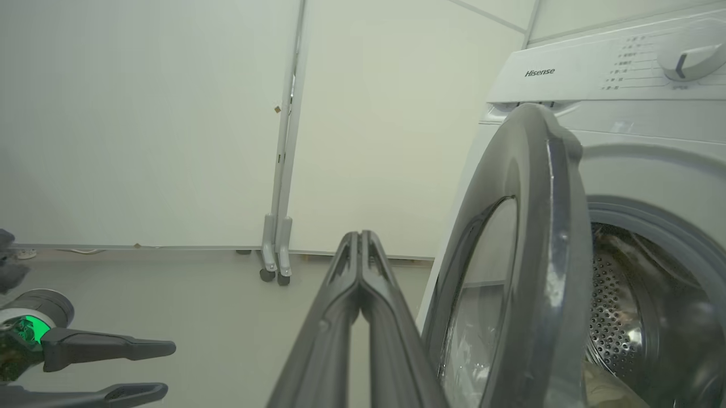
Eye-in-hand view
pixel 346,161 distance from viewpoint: 124.4 cm
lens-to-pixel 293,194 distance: 122.6 cm
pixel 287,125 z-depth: 114.8 cm
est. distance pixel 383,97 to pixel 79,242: 135.5 cm
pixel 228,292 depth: 103.9 cm
